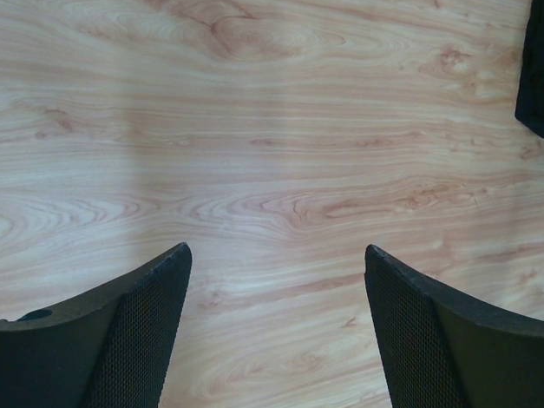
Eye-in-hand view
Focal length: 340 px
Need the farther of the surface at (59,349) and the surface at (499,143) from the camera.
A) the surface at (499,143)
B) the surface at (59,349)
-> A)
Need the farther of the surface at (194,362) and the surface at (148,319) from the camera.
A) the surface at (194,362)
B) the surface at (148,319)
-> A)
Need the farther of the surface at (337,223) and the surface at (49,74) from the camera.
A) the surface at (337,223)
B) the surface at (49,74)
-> A)
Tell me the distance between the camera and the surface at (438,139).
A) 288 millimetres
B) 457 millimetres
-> B)
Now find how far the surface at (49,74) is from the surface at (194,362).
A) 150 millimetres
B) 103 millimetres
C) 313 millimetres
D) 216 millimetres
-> C)
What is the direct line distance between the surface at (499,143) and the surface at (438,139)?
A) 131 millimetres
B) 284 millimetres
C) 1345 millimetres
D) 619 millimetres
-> A)
